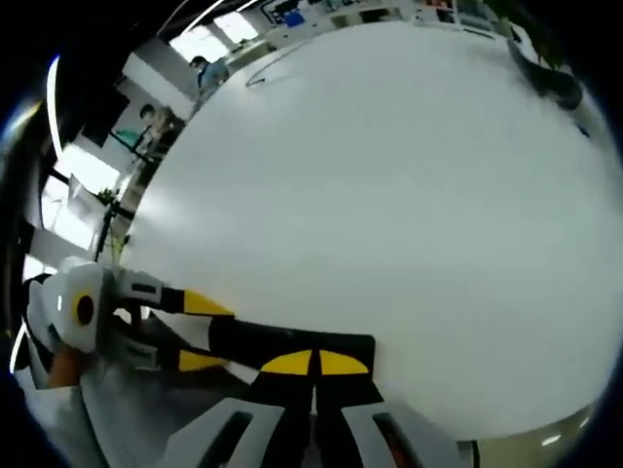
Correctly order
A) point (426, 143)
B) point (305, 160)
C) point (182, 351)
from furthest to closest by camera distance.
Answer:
1. point (305, 160)
2. point (426, 143)
3. point (182, 351)

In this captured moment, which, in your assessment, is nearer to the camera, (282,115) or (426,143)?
(426,143)

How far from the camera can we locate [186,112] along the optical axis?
2128 mm

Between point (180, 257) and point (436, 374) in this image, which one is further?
point (180, 257)

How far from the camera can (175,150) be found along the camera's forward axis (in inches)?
21.77

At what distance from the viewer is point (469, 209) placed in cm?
12.4

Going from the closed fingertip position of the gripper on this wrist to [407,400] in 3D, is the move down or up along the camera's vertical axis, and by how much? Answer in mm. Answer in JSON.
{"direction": "down", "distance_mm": 44}

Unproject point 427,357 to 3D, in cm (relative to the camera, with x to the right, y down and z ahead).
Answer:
(7.6, 7.0, 10.7)

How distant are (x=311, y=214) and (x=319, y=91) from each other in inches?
9.77

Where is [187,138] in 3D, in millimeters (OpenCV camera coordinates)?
(-430, -382, 533)

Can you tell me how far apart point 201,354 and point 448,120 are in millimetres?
329

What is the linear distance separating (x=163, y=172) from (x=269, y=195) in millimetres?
593

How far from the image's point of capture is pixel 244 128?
327mm

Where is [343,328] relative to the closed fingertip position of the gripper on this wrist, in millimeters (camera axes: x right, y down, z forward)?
(10, 0, 12)

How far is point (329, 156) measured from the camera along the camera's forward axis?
0.202 meters

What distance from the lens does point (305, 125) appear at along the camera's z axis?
24.3 cm

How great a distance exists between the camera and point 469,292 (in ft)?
0.354

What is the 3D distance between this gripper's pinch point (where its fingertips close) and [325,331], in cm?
1.6

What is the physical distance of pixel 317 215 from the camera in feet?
0.596

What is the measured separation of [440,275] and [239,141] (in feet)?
1.159

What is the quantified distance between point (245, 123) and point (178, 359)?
0.398 meters

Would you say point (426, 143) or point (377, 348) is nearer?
point (377, 348)

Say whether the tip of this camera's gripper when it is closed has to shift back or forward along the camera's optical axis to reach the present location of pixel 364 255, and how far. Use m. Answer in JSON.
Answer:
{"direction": "forward", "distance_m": 0.023}

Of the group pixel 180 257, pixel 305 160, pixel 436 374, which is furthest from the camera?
pixel 180 257

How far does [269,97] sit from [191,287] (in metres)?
0.401

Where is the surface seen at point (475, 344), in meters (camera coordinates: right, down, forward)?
(0.108, 0.062, 0.094)

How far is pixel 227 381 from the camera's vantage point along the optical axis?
153mm
